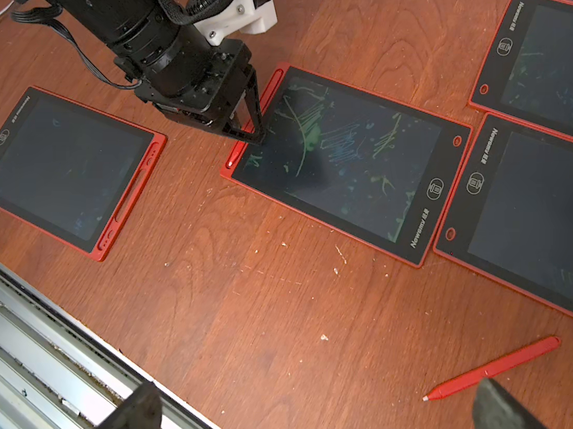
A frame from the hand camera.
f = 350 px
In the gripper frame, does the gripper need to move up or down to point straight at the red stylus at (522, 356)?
down
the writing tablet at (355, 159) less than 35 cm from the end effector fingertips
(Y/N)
Y
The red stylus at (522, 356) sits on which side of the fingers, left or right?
right
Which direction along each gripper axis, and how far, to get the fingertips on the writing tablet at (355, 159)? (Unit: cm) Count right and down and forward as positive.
2.8, 3.0, 26.7
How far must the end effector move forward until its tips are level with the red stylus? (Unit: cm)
13.9
